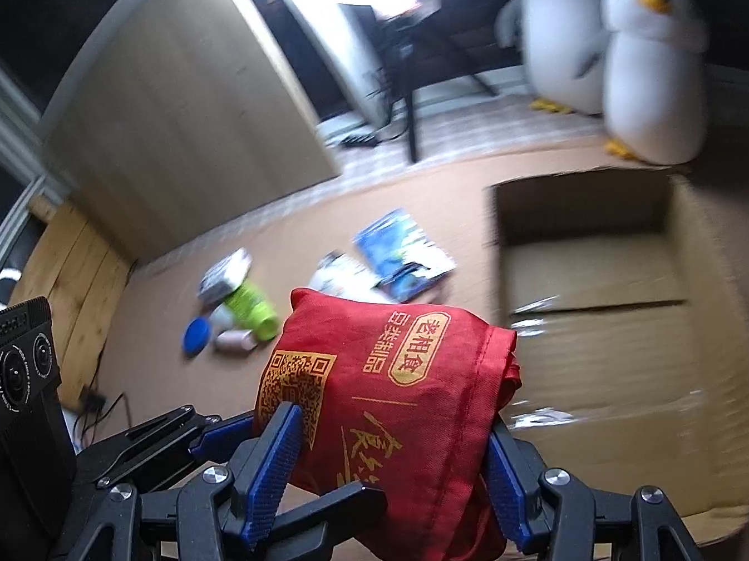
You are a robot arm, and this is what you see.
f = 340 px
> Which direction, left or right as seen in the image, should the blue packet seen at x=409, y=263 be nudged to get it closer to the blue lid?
left
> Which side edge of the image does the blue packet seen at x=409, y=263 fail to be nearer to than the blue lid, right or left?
left
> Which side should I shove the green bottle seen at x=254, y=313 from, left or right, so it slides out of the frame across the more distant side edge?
left
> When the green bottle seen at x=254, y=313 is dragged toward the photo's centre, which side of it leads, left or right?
right
